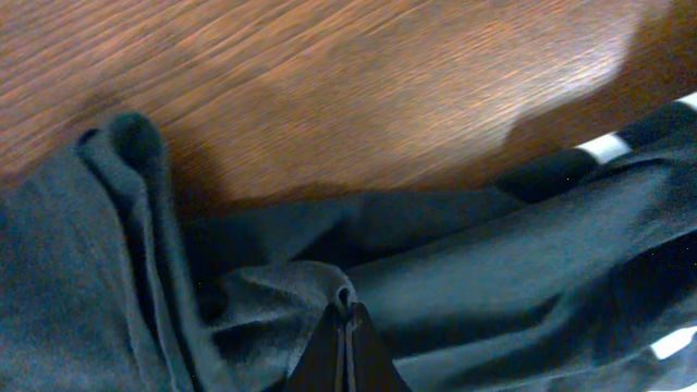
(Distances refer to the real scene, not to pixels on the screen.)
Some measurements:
Straight-line distance, point (303, 20) to point (29, 316): 159 mm.
The 3D distance between point (356, 370) and point (240, 297) comes to 88 mm.
The real-world distance between point (222, 316) and point (546, 343) is approximately 127 mm.
From where the picture was taken, point (546, 343) is about 139 mm away.
Between point (240, 297) and point (356, 370), the nearer to the camera turns out to be point (356, 370).
From where the picture was taken, point (222, 316) is about 135 mm away.
In this image, the depth of point (663, 48) is roughly 148 mm.
The image puts point (29, 316) at a depth of 139 mm.
